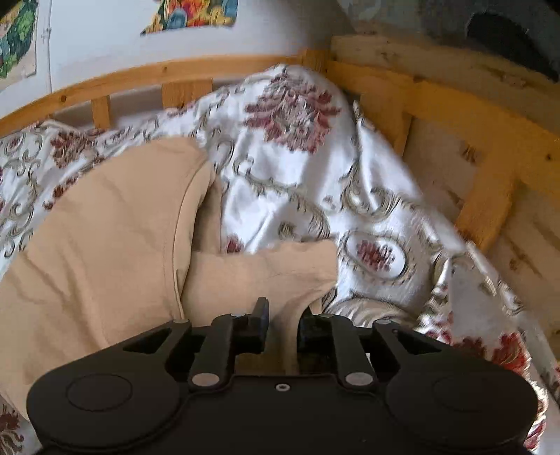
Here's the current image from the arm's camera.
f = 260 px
### What depth would a depth sensor at the camera report for point (x=300, y=132)?
14.0 inches.

### Which is farther from the spot the photo was taken from, point (x=363, y=100) or point (x=299, y=35)?
Point (x=299, y=35).

### Please estimate how far point (x=439, y=54) lies from point (x=299, y=35).
16.8 inches.

### nearer the camera? point (x=492, y=135) or point (x=128, y=45)
Point (x=492, y=135).

### What depth does the camera see point (x=202, y=331) at?
3.2 inches.

### For this image, determine the depth of point (x=439, y=54).
8.6 inches.

